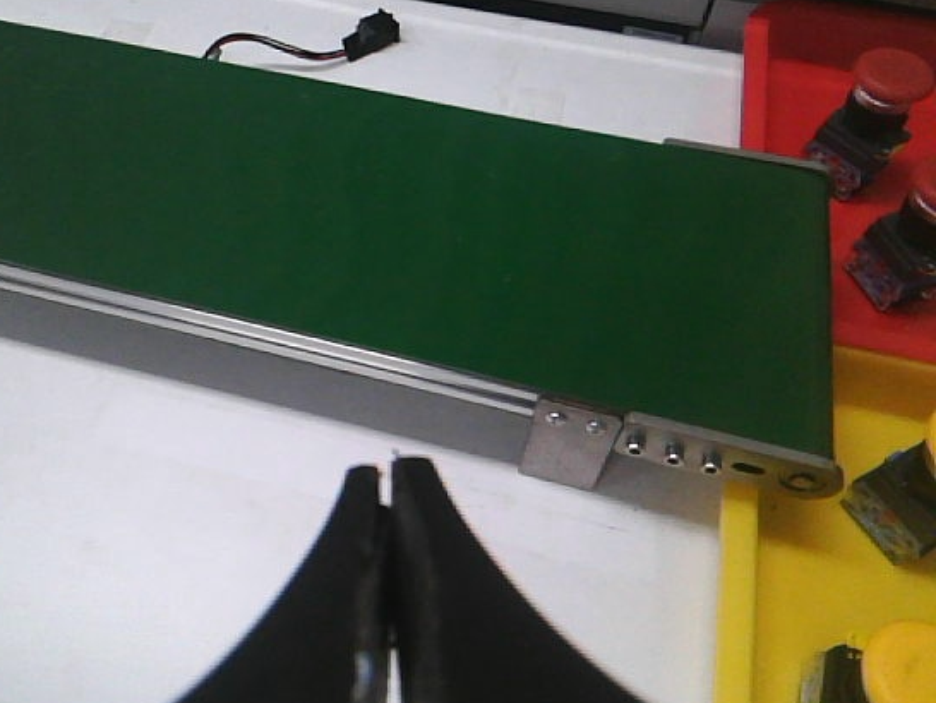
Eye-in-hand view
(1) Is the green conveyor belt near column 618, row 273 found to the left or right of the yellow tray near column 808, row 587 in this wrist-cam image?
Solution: left
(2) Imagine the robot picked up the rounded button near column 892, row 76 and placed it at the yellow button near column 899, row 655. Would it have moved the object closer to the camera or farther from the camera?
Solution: closer
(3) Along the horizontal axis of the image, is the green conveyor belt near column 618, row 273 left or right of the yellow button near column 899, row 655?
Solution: left
